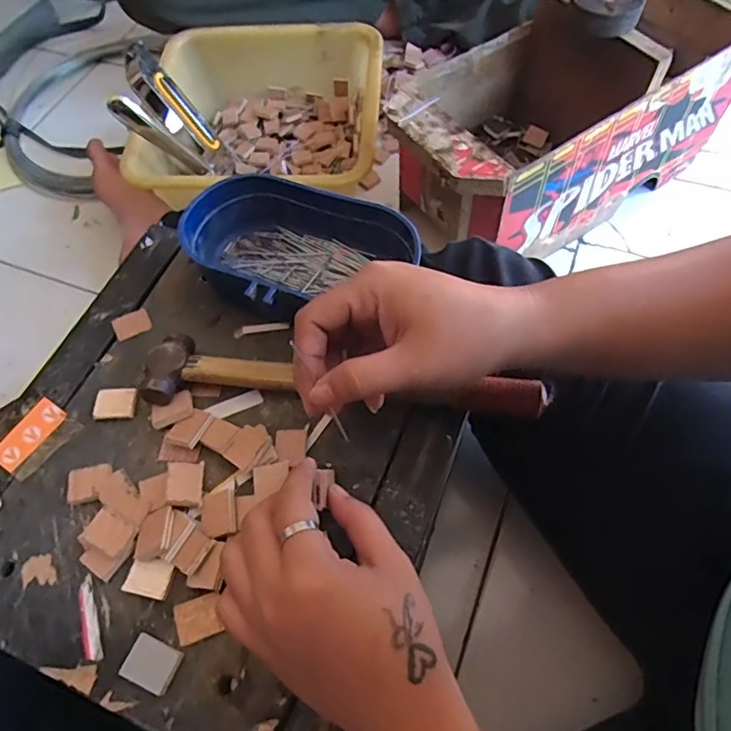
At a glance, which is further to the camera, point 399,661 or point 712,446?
point 712,446

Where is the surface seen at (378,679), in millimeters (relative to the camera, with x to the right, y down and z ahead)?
(5, 129, 222)

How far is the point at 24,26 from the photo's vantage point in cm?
91.0

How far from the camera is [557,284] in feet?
0.887

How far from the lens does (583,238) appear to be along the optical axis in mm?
646

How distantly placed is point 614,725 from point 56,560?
0.372 meters

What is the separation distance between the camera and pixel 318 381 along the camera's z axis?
10.13 inches

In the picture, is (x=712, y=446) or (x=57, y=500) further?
(x=712, y=446)

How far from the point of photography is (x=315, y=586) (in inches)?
8.79

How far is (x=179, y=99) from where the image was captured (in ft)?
2.057

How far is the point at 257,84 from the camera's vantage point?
2.354 ft

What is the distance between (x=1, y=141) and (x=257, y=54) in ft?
1.367

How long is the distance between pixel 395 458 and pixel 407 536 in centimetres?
4.6

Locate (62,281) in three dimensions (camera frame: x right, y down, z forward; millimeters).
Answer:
(-371, -103, 663)

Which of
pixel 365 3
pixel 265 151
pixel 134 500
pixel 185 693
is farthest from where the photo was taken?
pixel 365 3

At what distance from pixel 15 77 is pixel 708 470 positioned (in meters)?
1.083

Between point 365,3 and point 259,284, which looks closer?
point 259,284

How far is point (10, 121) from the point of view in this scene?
795 millimetres

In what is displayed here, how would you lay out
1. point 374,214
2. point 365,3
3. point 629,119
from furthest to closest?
point 365,3, point 629,119, point 374,214

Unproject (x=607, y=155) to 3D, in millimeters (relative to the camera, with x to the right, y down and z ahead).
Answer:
(237, -205, 530)

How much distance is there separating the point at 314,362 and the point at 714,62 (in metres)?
0.539

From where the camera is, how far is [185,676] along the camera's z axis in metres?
0.267

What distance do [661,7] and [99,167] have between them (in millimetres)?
663
